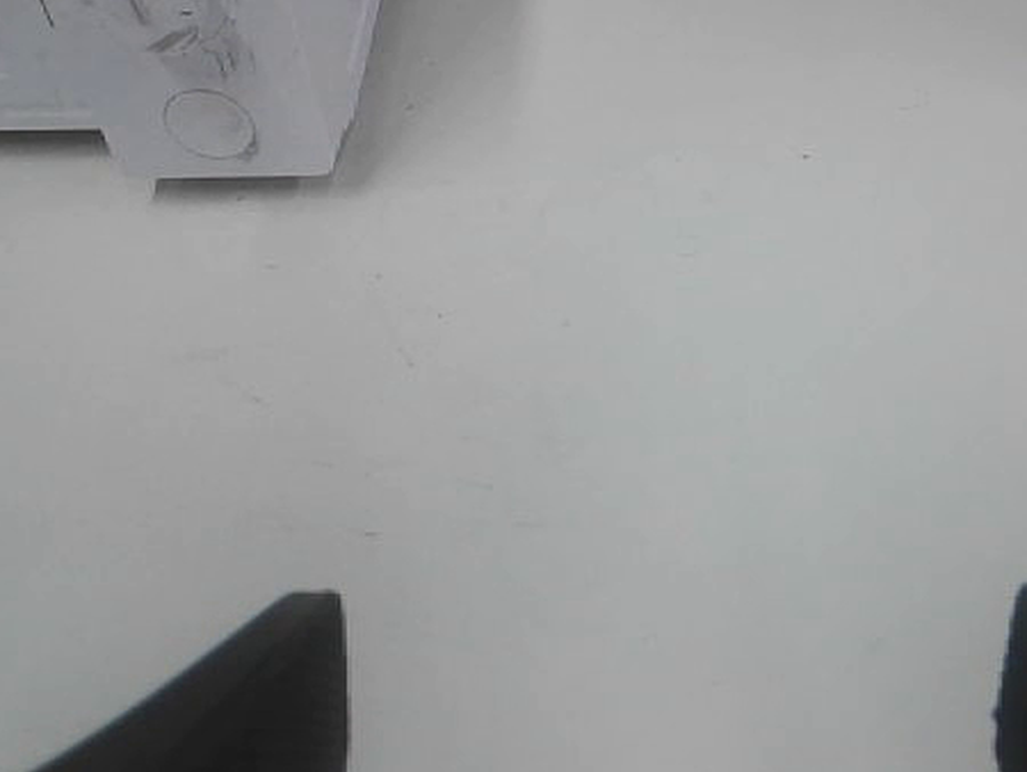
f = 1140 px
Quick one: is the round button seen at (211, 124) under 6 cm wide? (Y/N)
Y
